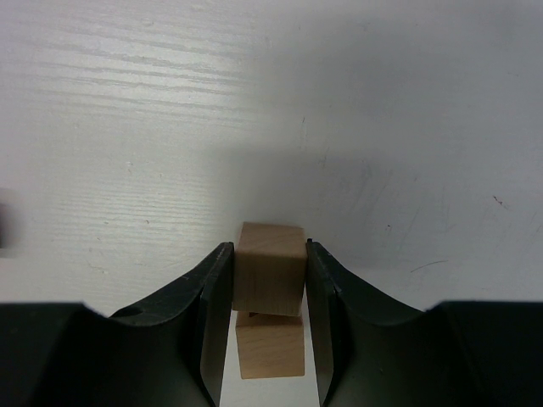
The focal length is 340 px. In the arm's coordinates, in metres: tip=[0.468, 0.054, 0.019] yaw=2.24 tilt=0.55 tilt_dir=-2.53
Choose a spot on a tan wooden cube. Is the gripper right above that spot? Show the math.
Tan wooden cube: pixel (270, 267)
Spot straight below the gripper: (268, 248)
Offset right in the picture ≈ 0.001 m
Offset up in the picture ≈ 0.001 m
Picture right, in the arm's axes = (cos(yaw), sin(yaw)) = (cos(2.24), sin(2.24)) = (-0.620, 0.784)
Picture up, in the arm's axes = (-sin(yaw), cos(yaw)) = (-0.784, -0.620)
Move = offset right × picture right + offset up × picture up = 0.001 × (-0.620, 0.784) + 0.001 × (-0.784, -0.620) = (-0.001, 0.000) m
Target = tip + move = (0.468, 0.054) + (-0.001, 0.000) = (0.467, 0.054) m
Distance to move = √((-0.001)² + 0.000²) = 0.001 m
Lined up (within 0.02 m)? 0.001 < 0.02, so yes
